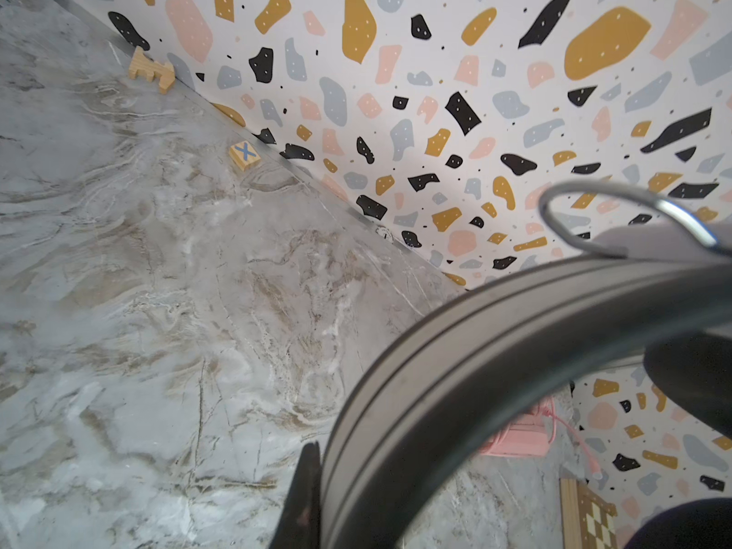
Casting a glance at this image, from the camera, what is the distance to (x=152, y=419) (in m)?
0.25

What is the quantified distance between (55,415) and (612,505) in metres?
0.94

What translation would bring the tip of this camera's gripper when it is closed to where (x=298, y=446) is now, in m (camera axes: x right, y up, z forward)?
(-0.064, -0.121, 0.232)

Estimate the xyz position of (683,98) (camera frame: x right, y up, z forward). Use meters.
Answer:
(0.340, 0.177, 0.381)

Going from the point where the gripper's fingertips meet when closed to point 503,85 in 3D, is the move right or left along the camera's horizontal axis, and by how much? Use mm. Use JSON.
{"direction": "right", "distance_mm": 168}

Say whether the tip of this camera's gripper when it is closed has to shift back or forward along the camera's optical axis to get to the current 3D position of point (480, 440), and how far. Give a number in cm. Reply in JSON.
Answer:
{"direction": "back", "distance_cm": 4.6}

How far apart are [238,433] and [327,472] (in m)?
0.28

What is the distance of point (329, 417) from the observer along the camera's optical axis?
35.8 centimetres

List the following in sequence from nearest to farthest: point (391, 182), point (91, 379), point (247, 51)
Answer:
point (91, 379) → point (247, 51) → point (391, 182)

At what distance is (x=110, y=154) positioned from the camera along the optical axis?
31.1cm

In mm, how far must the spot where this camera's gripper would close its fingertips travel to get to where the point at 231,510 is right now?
256

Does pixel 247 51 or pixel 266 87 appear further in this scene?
pixel 266 87

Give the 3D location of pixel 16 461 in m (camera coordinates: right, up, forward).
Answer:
(-0.254, -0.127, 0.194)

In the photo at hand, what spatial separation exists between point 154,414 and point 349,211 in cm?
39.0

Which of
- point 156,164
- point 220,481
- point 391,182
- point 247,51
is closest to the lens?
point 220,481

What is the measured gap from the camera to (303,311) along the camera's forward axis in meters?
0.39

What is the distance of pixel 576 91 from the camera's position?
386 mm

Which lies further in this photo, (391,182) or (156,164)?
(391,182)

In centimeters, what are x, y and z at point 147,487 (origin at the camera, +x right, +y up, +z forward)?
(-18.4, -16.6, 23.3)

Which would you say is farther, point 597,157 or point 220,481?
point 597,157

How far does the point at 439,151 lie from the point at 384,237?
16.6cm

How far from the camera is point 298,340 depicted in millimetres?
370

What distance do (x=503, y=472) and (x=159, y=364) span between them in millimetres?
534

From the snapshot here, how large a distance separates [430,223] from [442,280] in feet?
0.36

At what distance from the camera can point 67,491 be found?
20.4 centimetres

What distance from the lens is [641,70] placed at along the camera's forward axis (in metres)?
0.36

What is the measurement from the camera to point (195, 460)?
262mm
